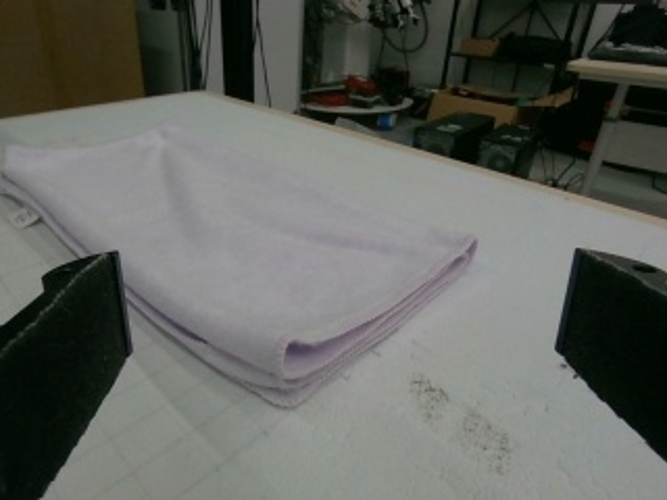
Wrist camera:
- Relative to the camera, is the point at (467, 53) farther off than the towel at (217, 236)? Return a boolean.
- True
- Relative to the camera, is the point at (305, 361) farther off than the point at (3, 26)? Return a boolean.
- False
- Relative to the camera, is the point at (73, 115) farther off than the point at (205, 451)? Return a boolean.
- True
- Relative to the camera, is the point at (376, 55) farther off than the point at (609, 411)? Return a boolean.
- True
